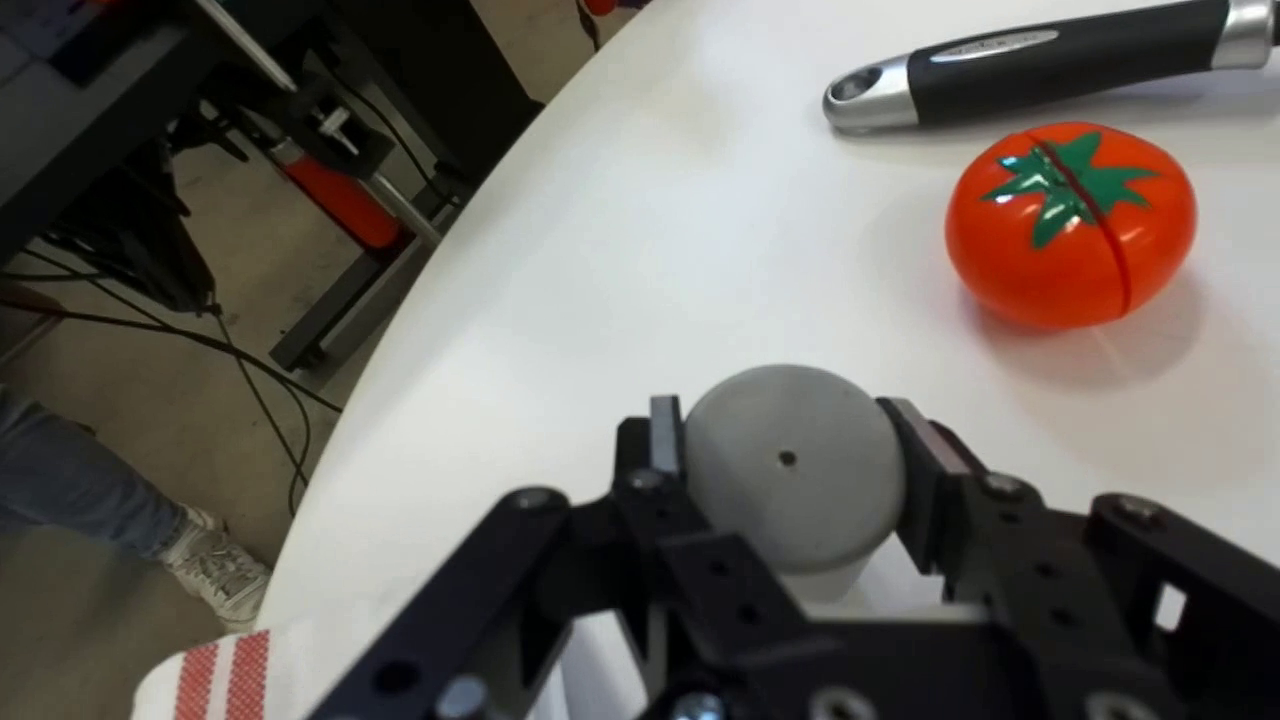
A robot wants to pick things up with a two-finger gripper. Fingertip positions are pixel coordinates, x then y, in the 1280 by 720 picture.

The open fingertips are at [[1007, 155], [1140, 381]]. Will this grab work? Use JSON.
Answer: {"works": true}

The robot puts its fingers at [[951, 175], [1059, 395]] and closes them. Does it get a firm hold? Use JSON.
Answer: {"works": true}

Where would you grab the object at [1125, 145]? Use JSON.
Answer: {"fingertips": [[909, 249], [1232, 271]]}

